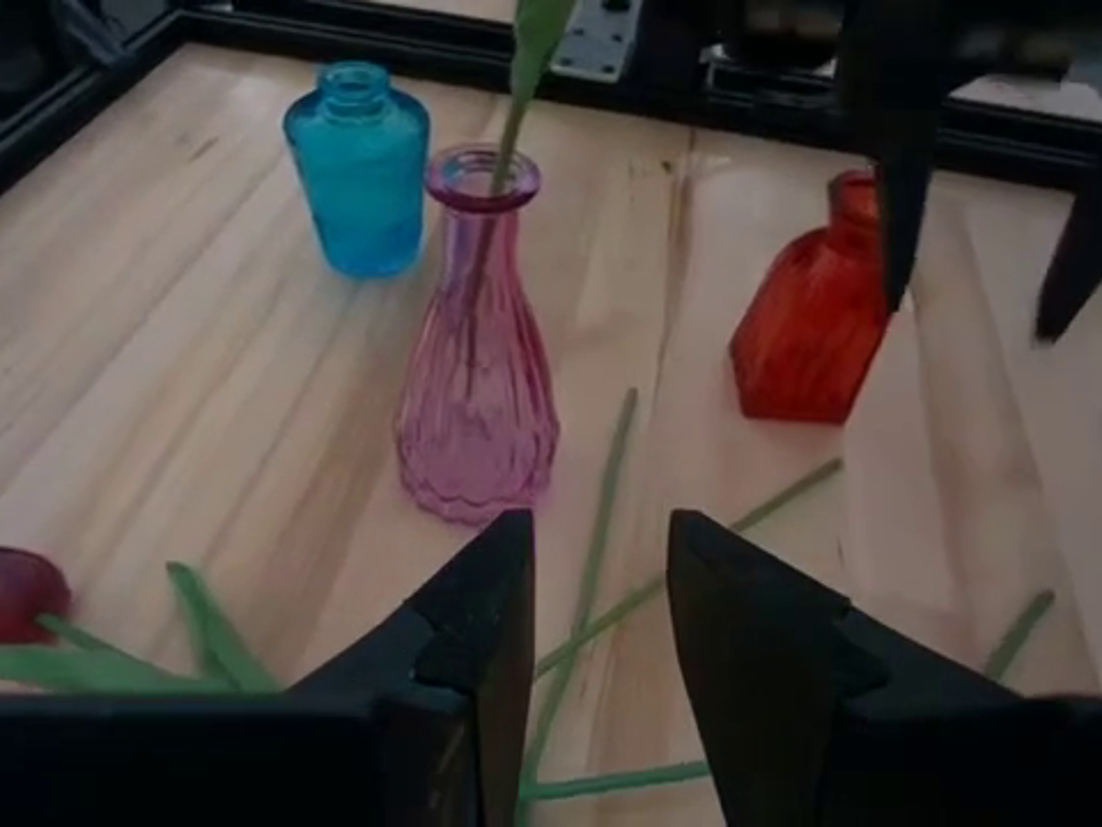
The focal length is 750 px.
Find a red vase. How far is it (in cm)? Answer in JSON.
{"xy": [809, 331], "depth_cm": 32.5}
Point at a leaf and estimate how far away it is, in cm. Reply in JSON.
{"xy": [223, 655], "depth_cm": 26.0}
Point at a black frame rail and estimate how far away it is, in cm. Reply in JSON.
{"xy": [1025, 148], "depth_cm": 51.7}
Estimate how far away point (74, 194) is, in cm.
43.2
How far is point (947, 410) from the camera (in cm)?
37.2
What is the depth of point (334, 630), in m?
0.276
